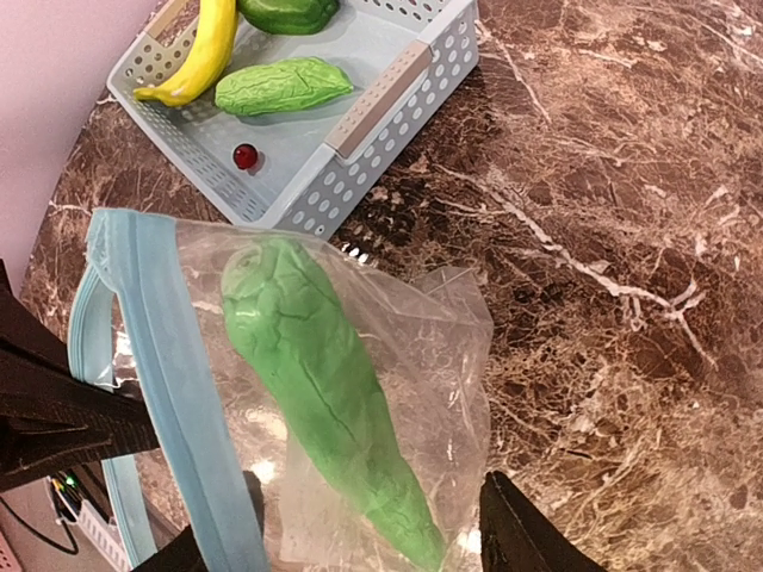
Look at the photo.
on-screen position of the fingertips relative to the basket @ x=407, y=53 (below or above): below
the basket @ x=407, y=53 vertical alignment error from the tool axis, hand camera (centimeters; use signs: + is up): 11.7
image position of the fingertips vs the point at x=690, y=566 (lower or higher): higher
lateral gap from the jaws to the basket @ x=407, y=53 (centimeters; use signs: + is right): 1.9
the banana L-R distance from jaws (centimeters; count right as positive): -14.5
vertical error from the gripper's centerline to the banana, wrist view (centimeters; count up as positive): 13.8
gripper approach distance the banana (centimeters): 29.7
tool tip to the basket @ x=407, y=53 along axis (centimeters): 16.9
